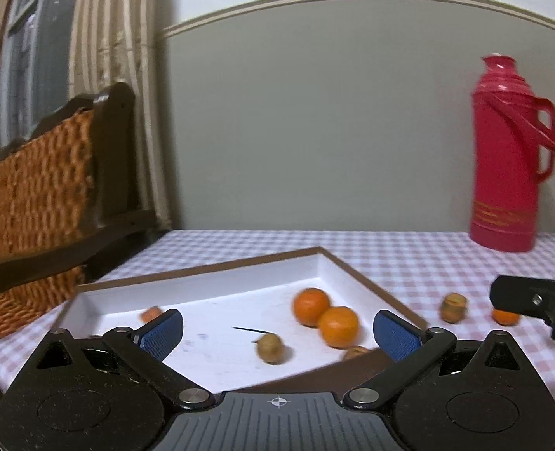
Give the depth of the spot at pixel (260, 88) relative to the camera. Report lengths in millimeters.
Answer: 600 mm
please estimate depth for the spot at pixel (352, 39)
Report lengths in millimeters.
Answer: 518 mm
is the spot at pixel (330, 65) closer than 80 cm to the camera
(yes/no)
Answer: yes
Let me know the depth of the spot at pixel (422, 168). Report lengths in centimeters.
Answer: 54.8 cm
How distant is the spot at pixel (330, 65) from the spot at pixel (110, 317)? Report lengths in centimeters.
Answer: 60.6 cm
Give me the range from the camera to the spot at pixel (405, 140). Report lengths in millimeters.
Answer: 545 mm
